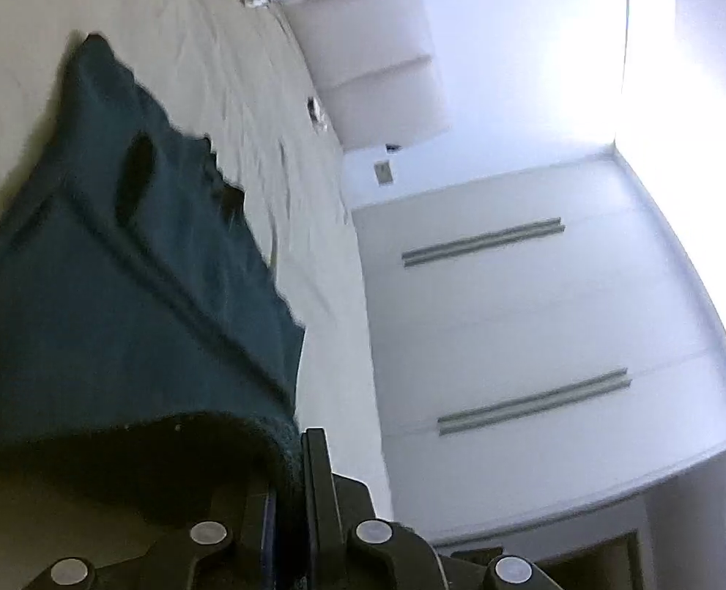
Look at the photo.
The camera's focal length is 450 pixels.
<question>How far away from the viewer does the spot at [505, 449] sit in feet?</question>
<answer>6.3 ft.</answer>
<question>What is the distance between the camera and the spot at [669, 331] in feet?</question>
<answer>6.6 ft.</answer>
<question>From where this photo was taken, how far away is the spot at [565, 400] in feet?</question>
<answer>6.5 ft.</answer>
<question>Who's farther from the camera here, the spot at [29, 26] or the spot at [521, 30]?</question>
<answer>The spot at [521, 30].</answer>
